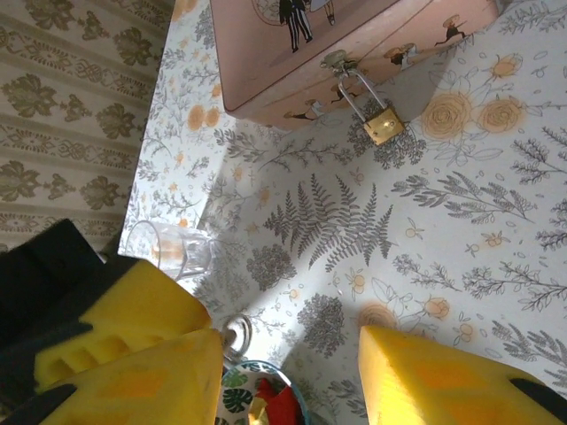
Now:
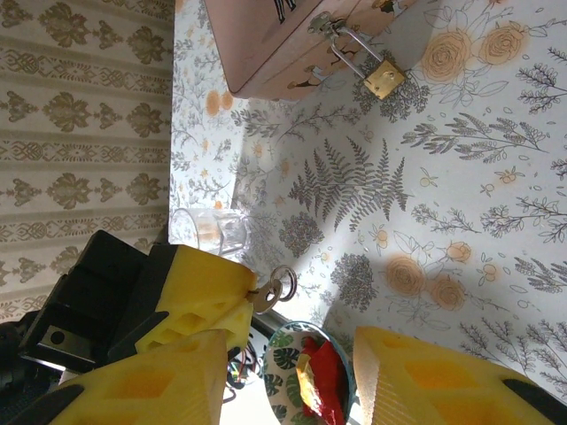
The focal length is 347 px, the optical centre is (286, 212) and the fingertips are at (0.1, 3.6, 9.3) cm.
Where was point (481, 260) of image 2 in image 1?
[458, 319]
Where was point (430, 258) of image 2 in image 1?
[406, 310]
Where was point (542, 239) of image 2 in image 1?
[521, 306]
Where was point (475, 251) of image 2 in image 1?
[453, 308]
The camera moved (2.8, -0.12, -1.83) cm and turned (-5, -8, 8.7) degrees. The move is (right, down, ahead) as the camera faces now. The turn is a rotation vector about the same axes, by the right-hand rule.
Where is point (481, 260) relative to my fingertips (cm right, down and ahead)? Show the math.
In image 1: (458, 319)
Lens distortion: small
With the camera's turn undone = (458, 319) rotated by (5, 8, -8.7) degrees = (532, 262)
Parallax in x = 532 - 481 = 51 px
Pixels from centre = 532 - 286 = 246 px
Depth = (focal length × move right - pixels from centre × move ahead) / parallax = (347 × 2.8 - 246 × (-1.83)) / 51 = (971.6 - (-450.18)) / 51 = 1421.78 / 51 = 27.9 cm
Right of the camera ≈ 15.9 cm
Down from the camera ≈ 3.9 cm
From the fingertips = (right, down, depth) - fingertips = (15.9, 3.9, 27.9) - (0.1, 3.6, 9.3) = (15.8, 0.3, 18.6) cm
Would closing now pinch that exact spot? no
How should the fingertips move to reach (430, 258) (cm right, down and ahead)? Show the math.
In image 1: (406, 310)
Lens distortion: small
With the camera's turn undone = (406, 310) rotated by (5, 8, -8.7) degrees = (472, 259)
Parallax in x = 472 - 430 = 42 px
Pixels from centre = 472 - 286 = 186 px
Depth = (focal length × move right - pixels from centre × move ahead) / parallax = (347 × 2.8 - 186 × (-1.83)) / 42 = (971.6 - (-340.38)) / 42 = 1311.98 / 42 = 31.2 cm
Right of the camera = (x - centre x) × depth / focal length = (430 - 286) × 31.2 / 347 = 12.9 cm
Down from the camera = (y - centre y) × depth / focal length = (258 - 212) × 31.2 / 347 = 4.1 cm
From the fingertips = (right, down, depth) - fingertips = (12.9, 4.1, 31.2) - (0.1, 3.6, 9.3) = (12.8, 0.5, 21.9) cm
Would closing now pinch that exact spot? no
